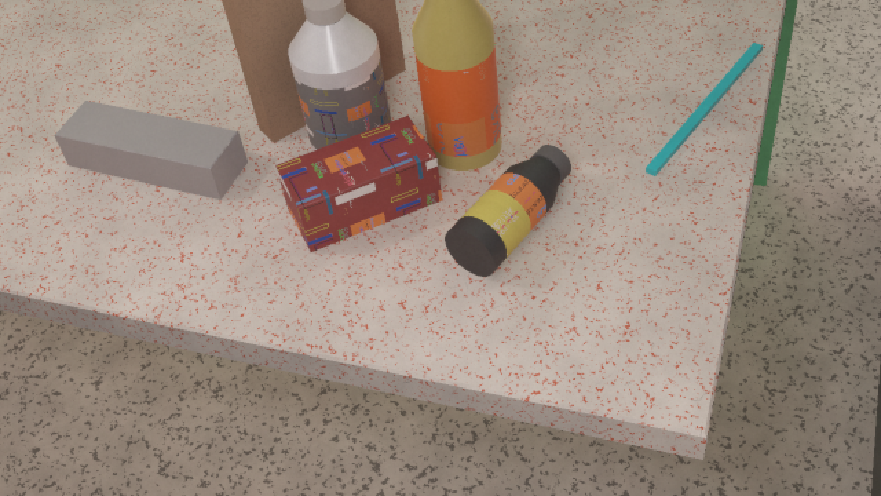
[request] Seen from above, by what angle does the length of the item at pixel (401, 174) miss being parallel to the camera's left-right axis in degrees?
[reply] 25 degrees
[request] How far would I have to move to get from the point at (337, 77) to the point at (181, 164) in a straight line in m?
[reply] 0.148 m
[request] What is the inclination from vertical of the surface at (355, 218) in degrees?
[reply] 0 degrees
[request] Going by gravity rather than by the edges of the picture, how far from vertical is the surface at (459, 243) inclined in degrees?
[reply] 0 degrees
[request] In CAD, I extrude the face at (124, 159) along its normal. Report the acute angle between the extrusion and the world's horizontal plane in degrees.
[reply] 0 degrees
